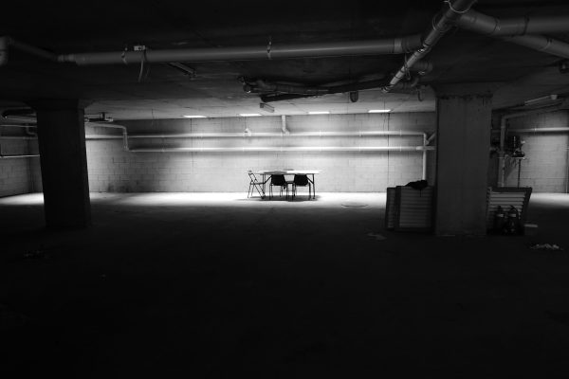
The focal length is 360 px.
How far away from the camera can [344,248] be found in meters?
5.09

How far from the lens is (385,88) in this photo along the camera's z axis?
526 centimetres

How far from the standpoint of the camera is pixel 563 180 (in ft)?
34.6

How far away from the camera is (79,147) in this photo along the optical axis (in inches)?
265

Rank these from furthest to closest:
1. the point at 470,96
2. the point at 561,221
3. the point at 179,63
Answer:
the point at 561,221 > the point at 470,96 > the point at 179,63

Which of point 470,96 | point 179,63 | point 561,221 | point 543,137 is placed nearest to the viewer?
point 179,63

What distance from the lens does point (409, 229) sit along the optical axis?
608cm

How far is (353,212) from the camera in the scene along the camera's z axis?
7.87m

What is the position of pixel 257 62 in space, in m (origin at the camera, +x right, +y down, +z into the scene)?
(-0.33, -1.57, 4.46)

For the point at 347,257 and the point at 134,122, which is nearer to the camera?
the point at 347,257

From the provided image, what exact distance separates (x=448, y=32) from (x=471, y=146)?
9.46 ft

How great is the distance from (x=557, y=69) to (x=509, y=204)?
2115 millimetres

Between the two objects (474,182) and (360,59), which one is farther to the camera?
(474,182)

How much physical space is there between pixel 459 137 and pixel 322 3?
3.92 m

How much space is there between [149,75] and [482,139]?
5052 millimetres

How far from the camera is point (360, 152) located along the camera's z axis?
11.2 metres

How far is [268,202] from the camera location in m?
9.70

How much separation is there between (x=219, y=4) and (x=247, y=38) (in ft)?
2.69

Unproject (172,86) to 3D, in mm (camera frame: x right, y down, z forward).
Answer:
(-1832, -1678, 5918)

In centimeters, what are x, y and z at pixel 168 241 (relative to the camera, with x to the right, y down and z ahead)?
(-181, 80, 565)

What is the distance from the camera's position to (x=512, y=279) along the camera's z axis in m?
3.81

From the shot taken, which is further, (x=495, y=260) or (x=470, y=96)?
(x=470, y=96)

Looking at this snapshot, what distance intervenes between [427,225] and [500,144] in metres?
6.12
